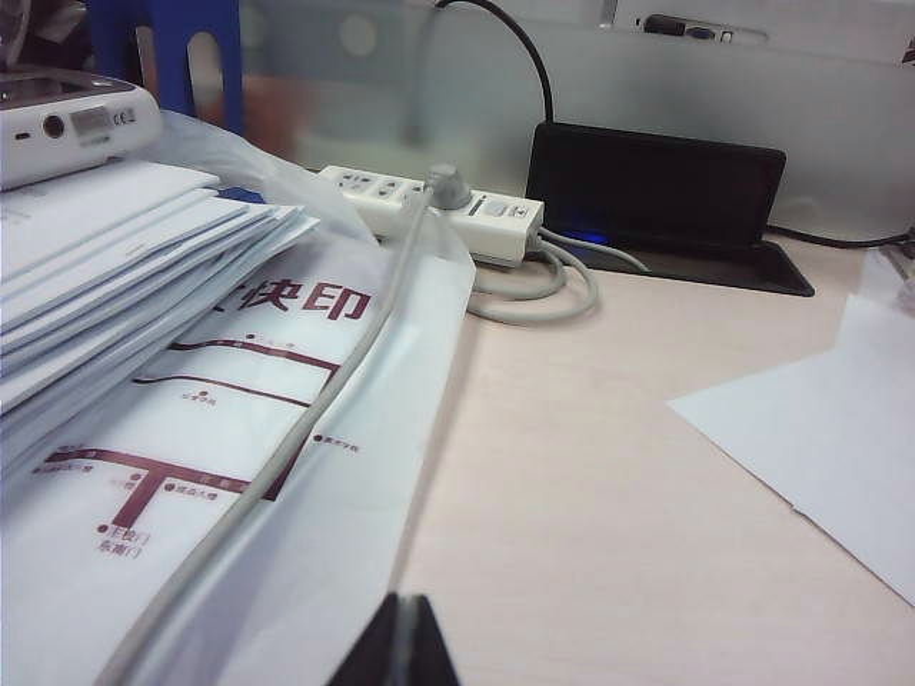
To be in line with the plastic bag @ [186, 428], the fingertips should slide 122 mm left.
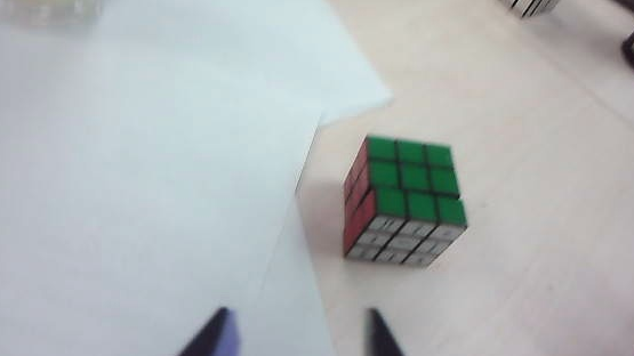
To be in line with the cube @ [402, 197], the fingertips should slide 38 mm right.
